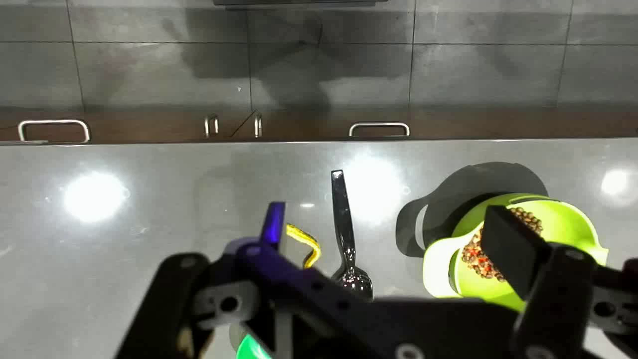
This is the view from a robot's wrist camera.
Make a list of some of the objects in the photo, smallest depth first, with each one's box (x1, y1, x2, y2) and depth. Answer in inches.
- green plastic bowl: [423, 193, 609, 311], 20.5 in
- black plastic spoon: [331, 170, 373, 299], 21.4 in

